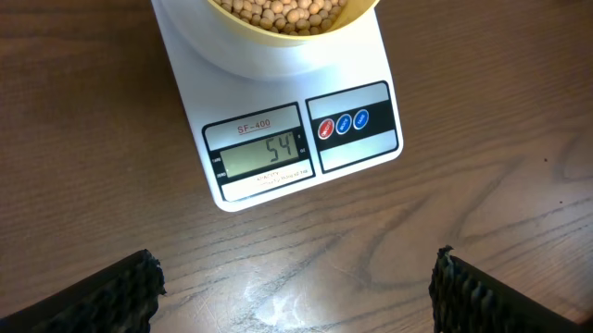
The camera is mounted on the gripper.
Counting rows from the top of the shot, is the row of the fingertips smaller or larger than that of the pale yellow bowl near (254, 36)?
Larger.
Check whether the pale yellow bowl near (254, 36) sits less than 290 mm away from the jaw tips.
Yes.
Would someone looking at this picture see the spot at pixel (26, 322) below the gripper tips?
Yes.
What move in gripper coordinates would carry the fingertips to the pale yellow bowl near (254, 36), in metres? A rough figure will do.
left by 0.02; up by 0.06; forward by 0.09
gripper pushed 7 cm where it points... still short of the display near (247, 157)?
Yes.
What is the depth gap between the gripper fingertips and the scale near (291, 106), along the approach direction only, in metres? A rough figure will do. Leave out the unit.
0.14
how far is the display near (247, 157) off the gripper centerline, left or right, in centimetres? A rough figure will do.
left by 3
